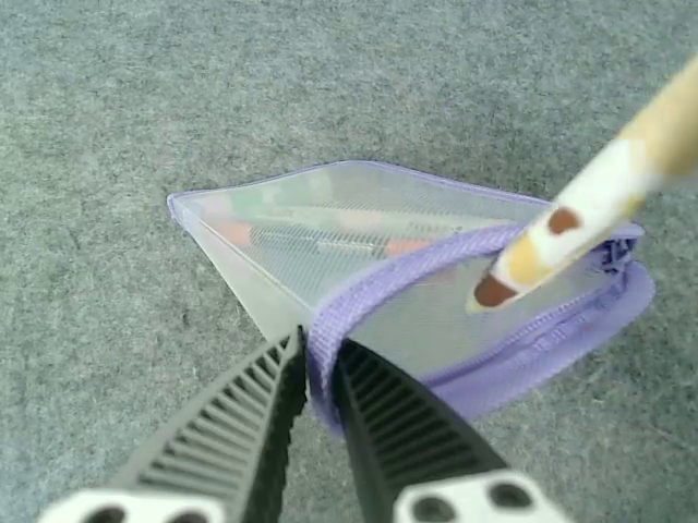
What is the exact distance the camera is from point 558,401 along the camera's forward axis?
0.313 meters

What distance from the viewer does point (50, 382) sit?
26.7 cm

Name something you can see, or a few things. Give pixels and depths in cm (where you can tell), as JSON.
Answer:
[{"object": "grey fuzzy table", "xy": [109, 87], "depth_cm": 31.4}, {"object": "purple zip", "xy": [545, 338]}]

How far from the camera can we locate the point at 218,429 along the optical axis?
9.3 centimetres

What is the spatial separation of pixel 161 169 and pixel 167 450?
252mm

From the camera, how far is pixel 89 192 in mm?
296

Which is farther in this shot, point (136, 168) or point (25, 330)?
point (136, 168)

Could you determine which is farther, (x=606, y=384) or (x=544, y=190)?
(x=544, y=190)

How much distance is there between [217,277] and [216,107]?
114 millimetres

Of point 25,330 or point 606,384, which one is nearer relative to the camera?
point 25,330

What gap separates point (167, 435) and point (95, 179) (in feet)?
0.831

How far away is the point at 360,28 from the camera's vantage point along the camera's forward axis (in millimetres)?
355

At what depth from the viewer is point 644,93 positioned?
0.381 m

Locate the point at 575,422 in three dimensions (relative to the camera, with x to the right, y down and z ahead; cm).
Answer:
(14.4, 10.1, 31.2)

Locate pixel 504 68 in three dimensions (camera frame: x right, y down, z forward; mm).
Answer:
(117, -145, 367)

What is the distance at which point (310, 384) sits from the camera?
0.414 feet

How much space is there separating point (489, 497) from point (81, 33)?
363 millimetres

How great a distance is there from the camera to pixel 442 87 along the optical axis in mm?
354
